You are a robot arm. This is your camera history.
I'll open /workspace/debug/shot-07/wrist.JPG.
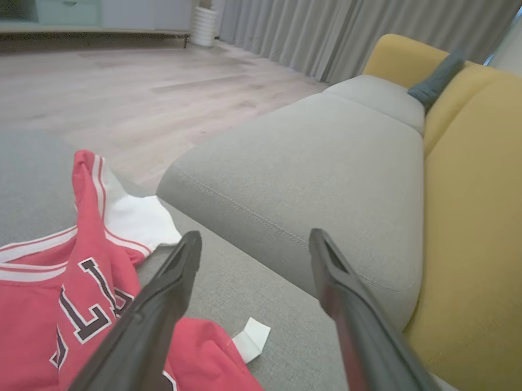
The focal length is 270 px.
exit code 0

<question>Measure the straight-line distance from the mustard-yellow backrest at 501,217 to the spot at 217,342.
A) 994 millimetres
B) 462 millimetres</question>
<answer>B) 462 millimetres</answer>
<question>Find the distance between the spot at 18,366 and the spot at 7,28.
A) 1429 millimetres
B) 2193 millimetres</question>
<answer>B) 2193 millimetres</answer>
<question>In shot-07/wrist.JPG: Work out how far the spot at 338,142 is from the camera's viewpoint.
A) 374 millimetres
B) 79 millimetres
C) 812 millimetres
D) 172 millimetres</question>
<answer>C) 812 millimetres</answer>
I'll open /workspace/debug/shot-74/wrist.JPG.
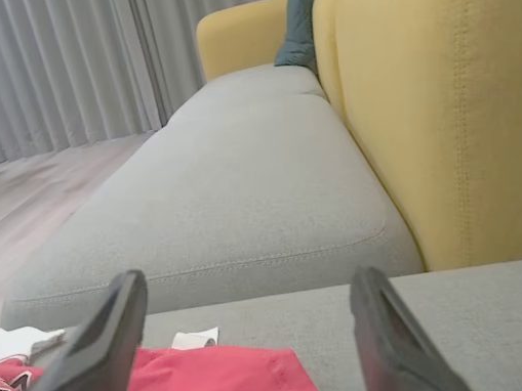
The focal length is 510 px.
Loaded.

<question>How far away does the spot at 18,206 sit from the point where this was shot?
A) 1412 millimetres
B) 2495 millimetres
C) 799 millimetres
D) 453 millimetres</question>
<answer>B) 2495 millimetres</answer>
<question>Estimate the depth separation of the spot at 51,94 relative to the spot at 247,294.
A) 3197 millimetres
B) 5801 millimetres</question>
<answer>A) 3197 millimetres</answer>
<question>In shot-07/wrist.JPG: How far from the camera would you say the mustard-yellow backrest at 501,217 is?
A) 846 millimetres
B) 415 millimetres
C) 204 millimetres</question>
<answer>B) 415 millimetres</answer>
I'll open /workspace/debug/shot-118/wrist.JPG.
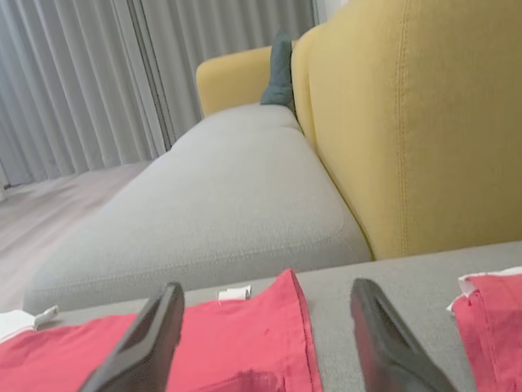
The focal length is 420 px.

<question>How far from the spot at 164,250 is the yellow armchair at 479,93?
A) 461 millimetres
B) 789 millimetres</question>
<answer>A) 461 millimetres</answer>
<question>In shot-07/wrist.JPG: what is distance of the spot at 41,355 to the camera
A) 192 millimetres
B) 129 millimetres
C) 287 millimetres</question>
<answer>A) 192 millimetres</answer>
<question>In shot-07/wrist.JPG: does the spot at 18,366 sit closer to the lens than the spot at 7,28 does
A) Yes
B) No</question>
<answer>A) Yes</answer>
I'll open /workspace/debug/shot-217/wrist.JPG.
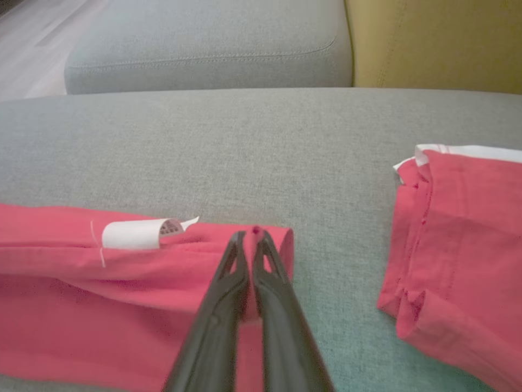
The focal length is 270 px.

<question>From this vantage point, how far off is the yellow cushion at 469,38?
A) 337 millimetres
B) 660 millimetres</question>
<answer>A) 337 millimetres</answer>
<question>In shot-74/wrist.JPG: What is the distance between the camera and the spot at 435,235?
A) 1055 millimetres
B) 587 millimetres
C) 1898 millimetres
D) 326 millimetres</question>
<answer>B) 587 millimetres</answer>
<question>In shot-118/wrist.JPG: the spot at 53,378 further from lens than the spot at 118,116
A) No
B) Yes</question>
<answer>A) No</answer>
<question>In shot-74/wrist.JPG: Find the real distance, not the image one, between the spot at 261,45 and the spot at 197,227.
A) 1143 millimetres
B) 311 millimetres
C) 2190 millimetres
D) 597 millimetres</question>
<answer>C) 2190 millimetres</answer>
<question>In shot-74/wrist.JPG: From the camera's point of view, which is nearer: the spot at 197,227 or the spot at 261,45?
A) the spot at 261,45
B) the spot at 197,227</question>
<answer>B) the spot at 197,227</answer>
